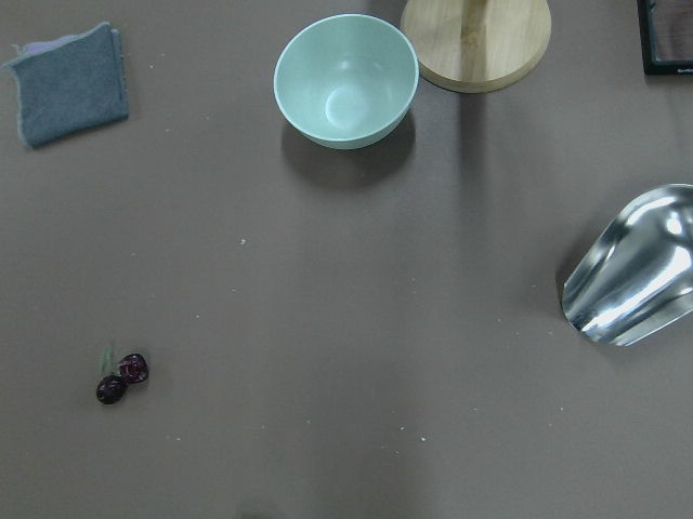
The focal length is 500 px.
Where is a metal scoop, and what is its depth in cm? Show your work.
Location: (629, 287)
Endpoints: (627, 205), (627, 345)
Size in the image = 345 − 205 = 140 px
Physical size ≈ 11.6 cm
Distance from the camera = focal length × physical size / size in the image = 500 × 11.6 / 140 = 41.4 cm
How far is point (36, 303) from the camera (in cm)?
50.8
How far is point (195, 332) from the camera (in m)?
0.478
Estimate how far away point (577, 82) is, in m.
0.491
